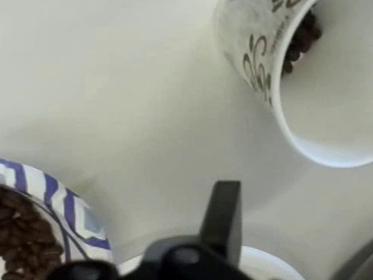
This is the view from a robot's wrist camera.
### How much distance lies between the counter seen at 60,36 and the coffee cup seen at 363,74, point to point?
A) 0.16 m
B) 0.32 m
A) 0.16 m

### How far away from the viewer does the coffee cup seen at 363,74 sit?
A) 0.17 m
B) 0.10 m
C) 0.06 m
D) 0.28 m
D) 0.28 m

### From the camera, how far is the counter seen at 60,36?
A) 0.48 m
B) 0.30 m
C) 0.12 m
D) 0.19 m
B) 0.30 m

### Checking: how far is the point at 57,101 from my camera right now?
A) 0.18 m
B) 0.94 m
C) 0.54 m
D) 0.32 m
D) 0.32 m

